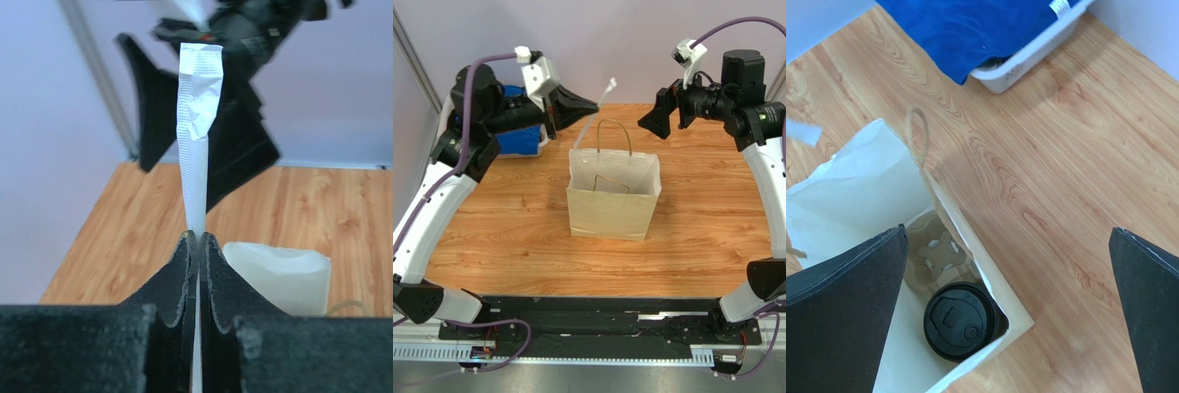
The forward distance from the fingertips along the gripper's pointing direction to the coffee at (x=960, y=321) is 2.4 inches.
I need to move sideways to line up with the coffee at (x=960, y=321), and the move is 2.2 inches left.
